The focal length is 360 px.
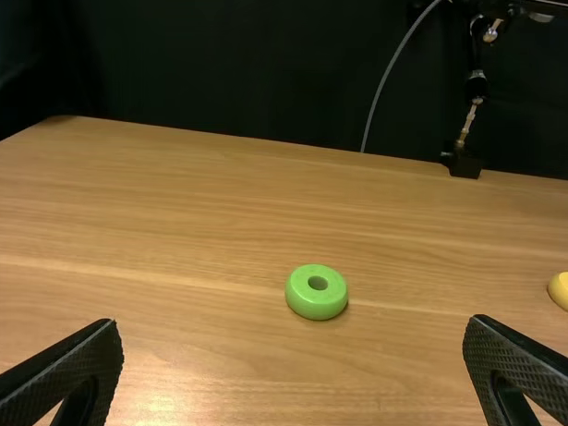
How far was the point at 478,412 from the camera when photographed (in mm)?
239

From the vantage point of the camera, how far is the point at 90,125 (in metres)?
0.57

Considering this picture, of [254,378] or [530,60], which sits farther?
[530,60]

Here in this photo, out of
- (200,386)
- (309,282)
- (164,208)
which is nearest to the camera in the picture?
(200,386)

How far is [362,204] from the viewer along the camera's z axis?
1.507 ft

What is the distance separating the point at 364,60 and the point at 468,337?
63.7 centimetres

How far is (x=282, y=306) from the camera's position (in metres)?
0.30

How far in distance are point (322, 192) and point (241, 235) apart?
14.7 cm

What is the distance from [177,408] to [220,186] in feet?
0.93

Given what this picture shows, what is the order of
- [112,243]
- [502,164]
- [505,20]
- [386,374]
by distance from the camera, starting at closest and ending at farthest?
[386,374], [112,243], [505,20], [502,164]

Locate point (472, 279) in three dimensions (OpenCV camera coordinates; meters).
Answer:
(0.188, 0.066, 0.358)

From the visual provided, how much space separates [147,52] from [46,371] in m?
0.70

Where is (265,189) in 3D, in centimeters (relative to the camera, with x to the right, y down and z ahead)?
(-2.3, -3.0, 46.2)

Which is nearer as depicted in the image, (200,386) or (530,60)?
(200,386)

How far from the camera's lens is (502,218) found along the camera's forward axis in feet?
1.56

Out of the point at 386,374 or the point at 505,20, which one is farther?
the point at 505,20

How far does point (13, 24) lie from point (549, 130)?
93.6cm

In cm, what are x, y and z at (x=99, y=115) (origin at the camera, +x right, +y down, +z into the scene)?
(-37.1, -19.7, 72.2)

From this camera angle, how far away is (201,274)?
0.32 metres

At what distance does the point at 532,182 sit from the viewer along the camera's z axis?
59.1 centimetres

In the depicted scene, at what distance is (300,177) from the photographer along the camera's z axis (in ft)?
1.65

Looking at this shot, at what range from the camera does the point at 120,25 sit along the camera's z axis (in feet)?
2.07

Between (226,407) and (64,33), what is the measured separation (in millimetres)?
701
